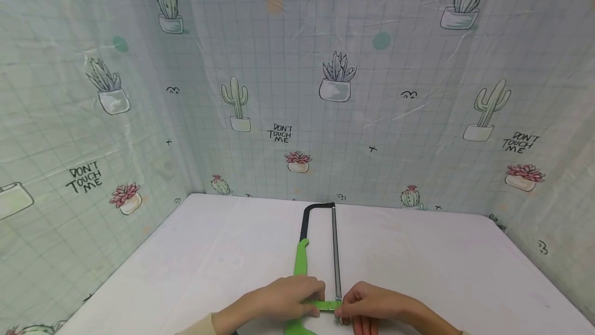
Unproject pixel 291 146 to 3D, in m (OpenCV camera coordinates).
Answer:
(-0.025, -0.076, 0.649)

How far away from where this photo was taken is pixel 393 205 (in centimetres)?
71.7

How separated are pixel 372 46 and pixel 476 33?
0.684 ft

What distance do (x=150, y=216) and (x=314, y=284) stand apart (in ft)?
1.583

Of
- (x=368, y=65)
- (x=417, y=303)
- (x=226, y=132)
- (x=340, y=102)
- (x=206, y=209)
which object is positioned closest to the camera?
(x=417, y=303)

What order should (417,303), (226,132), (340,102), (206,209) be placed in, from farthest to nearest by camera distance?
(206,209) → (226,132) → (340,102) → (417,303)

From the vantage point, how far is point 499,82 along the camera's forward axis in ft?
1.611

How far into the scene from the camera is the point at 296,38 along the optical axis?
1.621 feet

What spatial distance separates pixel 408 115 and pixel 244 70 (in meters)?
0.436

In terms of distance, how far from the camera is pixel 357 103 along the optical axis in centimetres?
55.6

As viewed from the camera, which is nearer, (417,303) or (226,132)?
(417,303)

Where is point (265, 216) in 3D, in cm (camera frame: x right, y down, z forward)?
(-10.9, 16.4, 68.4)

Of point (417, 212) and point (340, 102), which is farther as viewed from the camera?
point (417, 212)

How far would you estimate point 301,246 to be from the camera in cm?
57.5

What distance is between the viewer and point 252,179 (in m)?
0.733

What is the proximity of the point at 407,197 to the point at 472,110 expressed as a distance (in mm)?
317

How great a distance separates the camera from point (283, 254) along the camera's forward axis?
1.811ft

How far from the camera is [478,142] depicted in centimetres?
56.9

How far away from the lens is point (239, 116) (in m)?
0.615

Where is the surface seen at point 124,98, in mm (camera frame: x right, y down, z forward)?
(-406, -183, 507)

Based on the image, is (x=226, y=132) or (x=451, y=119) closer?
(x=451, y=119)

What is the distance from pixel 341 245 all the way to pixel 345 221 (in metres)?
0.098

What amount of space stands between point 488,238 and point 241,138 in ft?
2.518
